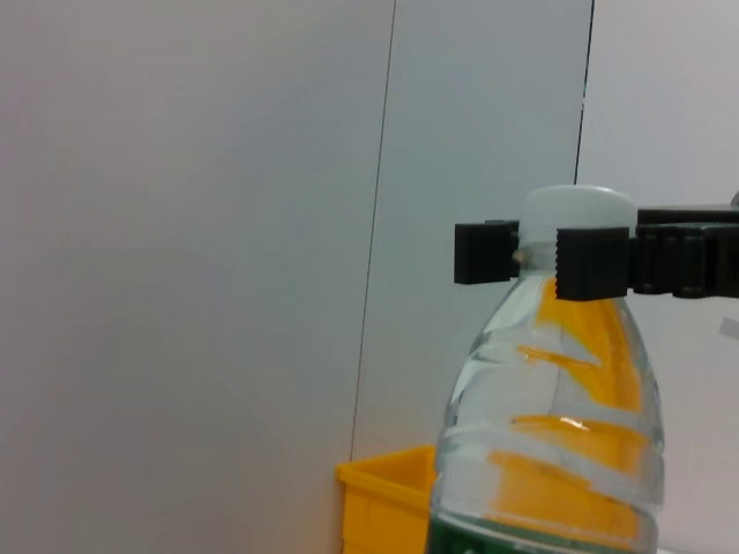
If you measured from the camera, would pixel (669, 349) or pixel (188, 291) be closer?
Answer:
The nearer one is pixel (188, 291).
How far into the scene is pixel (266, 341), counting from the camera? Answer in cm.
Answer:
Roughly 50.6 centimetres from the viewpoint.
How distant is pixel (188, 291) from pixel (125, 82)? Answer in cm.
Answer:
approx 13.1 centimetres
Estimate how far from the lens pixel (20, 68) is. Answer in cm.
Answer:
Approximately 36.2 centimetres.
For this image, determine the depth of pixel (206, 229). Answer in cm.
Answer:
Maybe 45.8 centimetres.
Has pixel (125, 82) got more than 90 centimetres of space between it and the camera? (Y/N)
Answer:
N
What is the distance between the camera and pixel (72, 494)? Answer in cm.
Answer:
It's roughly 39.9 centimetres from the lens.
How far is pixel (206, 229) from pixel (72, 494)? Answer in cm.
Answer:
Around 17.6 centimetres, point to point.
